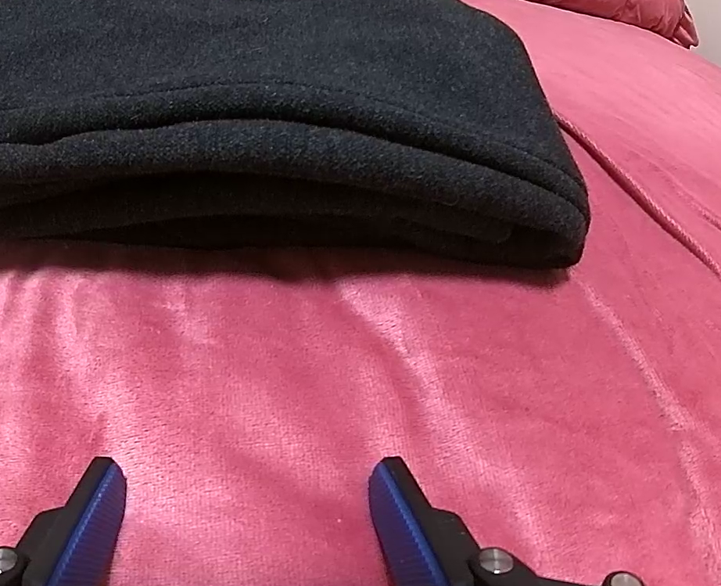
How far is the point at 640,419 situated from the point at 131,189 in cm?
18.5

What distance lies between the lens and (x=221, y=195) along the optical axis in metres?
0.139

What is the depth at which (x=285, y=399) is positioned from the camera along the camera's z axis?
0.132 meters

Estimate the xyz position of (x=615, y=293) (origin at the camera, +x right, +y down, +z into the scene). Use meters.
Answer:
(0.103, -0.002, 0.174)

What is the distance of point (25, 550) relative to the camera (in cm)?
6.3

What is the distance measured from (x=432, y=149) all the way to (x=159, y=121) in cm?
7.8

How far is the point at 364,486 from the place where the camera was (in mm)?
116

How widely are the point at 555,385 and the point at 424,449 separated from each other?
0.053 m

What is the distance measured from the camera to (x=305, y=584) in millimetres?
95

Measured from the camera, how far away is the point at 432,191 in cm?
13.8

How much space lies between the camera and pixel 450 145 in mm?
137

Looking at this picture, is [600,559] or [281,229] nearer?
[600,559]

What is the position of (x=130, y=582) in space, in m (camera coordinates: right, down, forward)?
(-0.050, 0.067, 0.088)

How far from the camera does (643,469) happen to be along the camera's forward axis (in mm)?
133

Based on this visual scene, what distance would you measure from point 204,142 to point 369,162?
45mm

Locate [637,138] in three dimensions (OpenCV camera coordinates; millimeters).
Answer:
(195, -106, 281)

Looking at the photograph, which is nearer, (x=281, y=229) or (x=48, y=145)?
(x=48, y=145)

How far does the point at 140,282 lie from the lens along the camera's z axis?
0.154 metres

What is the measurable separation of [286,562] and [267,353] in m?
0.064

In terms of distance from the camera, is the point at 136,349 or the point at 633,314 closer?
the point at 136,349

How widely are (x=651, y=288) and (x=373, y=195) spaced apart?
0.126 metres
